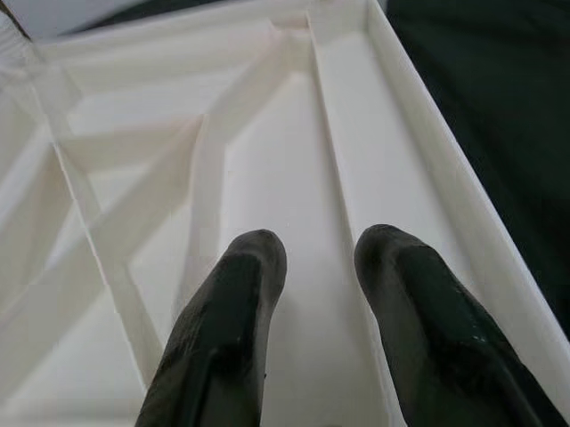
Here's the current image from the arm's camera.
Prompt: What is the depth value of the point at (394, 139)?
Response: 6.1 in

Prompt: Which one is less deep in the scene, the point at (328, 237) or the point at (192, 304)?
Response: the point at (192, 304)

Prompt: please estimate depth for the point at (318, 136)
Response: 6.5 in

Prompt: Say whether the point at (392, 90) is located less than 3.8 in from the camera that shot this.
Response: no

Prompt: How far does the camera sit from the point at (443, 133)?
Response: 5.5 in

